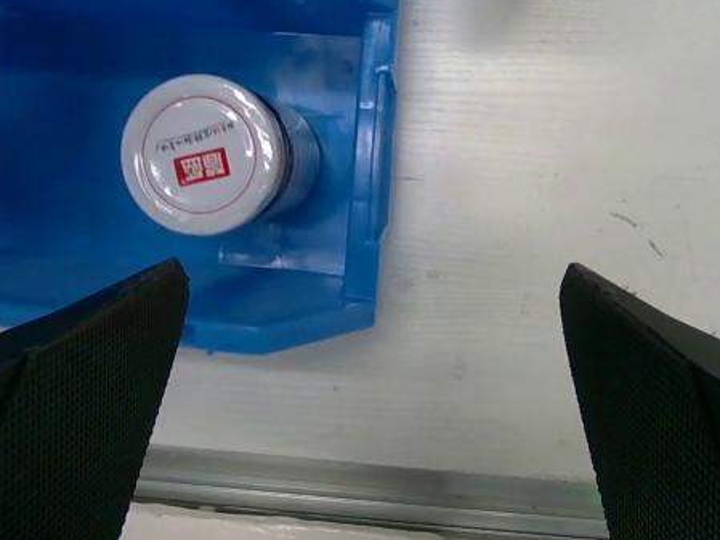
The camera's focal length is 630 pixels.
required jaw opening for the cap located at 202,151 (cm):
6.2
